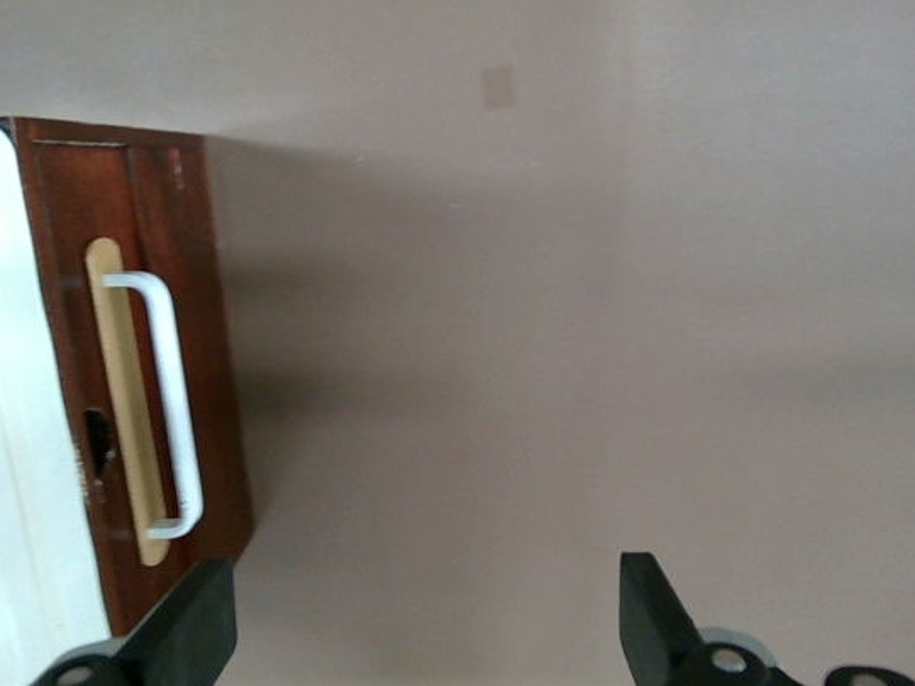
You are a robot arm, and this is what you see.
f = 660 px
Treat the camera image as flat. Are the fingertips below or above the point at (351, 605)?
Above.
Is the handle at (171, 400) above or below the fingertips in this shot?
Above.
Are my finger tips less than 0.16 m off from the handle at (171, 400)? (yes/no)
No.
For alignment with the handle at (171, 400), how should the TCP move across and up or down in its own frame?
0.165 m left and 0.031 m down.
